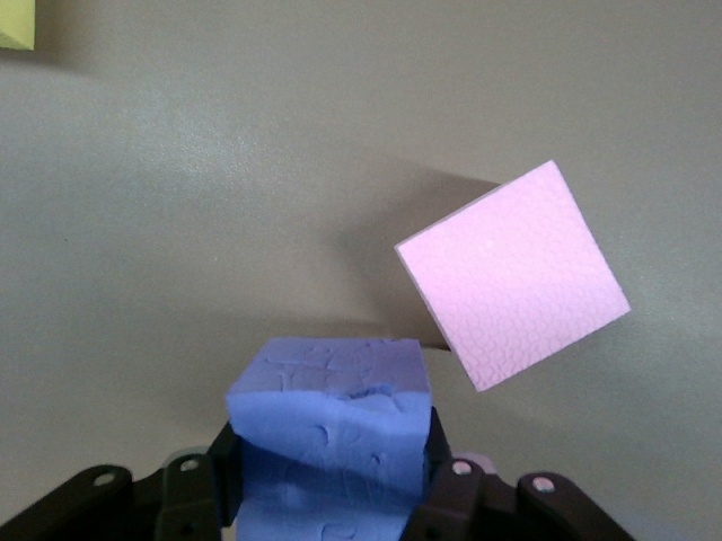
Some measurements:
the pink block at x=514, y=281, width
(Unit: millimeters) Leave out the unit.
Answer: 60
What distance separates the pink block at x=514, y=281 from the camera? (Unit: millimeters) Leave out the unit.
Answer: 149
